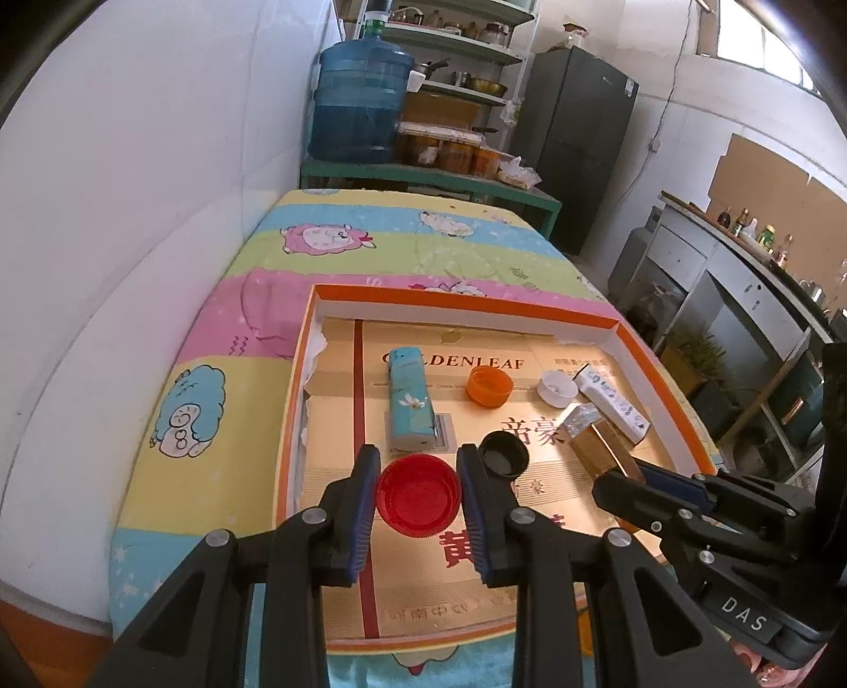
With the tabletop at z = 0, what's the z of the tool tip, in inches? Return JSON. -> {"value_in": 1.8}
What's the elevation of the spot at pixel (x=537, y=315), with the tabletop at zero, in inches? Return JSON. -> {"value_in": 0.9}
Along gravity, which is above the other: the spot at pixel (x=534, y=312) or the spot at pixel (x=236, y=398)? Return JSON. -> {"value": "spot at pixel (x=534, y=312)"}
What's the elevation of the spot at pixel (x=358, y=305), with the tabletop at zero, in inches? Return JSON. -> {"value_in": 0.7}
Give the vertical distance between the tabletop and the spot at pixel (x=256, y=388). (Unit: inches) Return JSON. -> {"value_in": 0.0}
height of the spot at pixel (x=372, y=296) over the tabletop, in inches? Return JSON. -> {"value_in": 1.0}
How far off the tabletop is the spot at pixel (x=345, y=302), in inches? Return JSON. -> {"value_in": 0.8}
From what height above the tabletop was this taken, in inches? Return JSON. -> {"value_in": 6.3}
